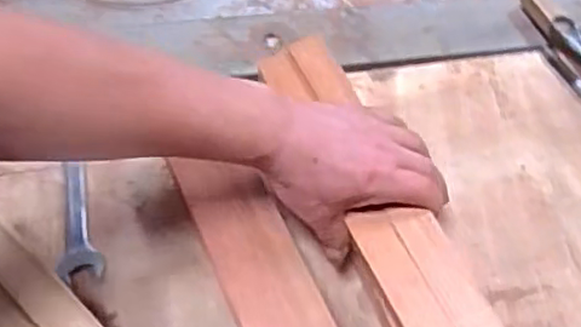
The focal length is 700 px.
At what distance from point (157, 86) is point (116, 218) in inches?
9.43

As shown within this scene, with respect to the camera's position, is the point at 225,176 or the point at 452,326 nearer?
the point at 452,326

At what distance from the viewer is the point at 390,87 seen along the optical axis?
693 mm

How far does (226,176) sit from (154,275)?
10.2 centimetres

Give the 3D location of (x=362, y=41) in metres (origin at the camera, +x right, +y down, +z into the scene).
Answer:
(0.077, -0.130, 0.735)

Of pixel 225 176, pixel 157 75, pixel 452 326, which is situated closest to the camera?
pixel 157 75

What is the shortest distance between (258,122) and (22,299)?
0.215 m

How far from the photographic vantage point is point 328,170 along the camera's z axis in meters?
0.496

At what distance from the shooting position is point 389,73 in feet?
2.301

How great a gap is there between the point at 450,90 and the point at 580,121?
0.132m

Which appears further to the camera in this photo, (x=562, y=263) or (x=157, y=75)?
(x=562, y=263)

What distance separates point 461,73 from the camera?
0.701 m

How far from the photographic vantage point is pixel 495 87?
0.691m

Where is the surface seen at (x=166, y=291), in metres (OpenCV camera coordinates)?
(-0.097, 0.100, 0.595)

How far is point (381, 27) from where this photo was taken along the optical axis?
743 mm

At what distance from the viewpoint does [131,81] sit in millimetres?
407

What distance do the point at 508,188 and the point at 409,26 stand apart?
213 millimetres

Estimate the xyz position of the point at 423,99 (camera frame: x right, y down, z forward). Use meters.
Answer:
(0.132, -0.063, 0.684)

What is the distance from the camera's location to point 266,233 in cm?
55.2

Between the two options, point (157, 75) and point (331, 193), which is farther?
point (331, 193)

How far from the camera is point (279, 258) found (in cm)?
54.1

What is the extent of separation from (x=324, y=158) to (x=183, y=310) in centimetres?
18.5

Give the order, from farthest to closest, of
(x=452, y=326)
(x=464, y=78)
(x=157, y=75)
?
(x=464, y=78) → (x=452, y=326) → (x=157, y=75)
